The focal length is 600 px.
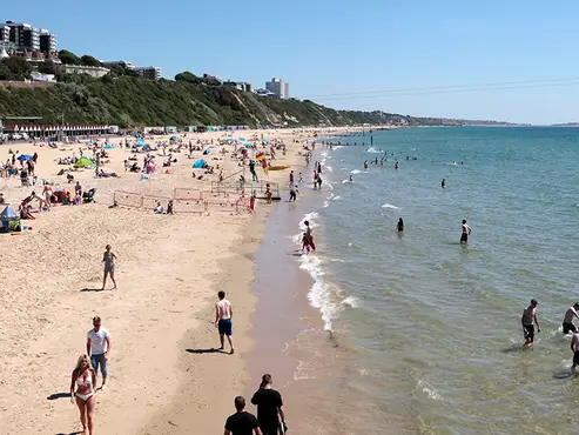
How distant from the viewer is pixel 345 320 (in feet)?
51.0

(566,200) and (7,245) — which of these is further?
(566,200)

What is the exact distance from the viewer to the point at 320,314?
16.0 meters

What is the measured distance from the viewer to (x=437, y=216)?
32.6 m

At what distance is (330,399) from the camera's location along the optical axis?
36.6 ft

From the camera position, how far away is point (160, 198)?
1340 inches

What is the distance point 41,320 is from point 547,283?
48.4 feet

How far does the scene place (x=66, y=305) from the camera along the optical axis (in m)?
15.2

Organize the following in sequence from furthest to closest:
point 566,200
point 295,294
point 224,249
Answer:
1. point 566,200
2. point 224,249
3. point 295,294

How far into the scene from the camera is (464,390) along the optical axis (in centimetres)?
1150

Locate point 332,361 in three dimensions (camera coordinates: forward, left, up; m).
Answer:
(12.93, -0.94, -3.10)

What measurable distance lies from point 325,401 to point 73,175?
112ft

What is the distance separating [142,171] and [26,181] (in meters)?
11.8

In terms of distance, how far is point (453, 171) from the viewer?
65.0 meters

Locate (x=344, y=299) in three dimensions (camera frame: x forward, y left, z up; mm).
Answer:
(17277, -1592, -2351)

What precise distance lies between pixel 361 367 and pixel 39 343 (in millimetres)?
6619

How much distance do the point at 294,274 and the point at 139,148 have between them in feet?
167

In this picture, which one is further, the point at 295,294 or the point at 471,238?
the point at 471,238

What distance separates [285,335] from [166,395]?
409cm

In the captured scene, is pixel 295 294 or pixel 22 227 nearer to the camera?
pixel 295 294

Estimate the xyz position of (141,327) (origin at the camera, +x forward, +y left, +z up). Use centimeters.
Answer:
(1410, 339, -253)

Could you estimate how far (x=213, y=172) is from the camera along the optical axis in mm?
50206

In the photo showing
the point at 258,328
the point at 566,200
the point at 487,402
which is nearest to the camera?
the point at 487,402
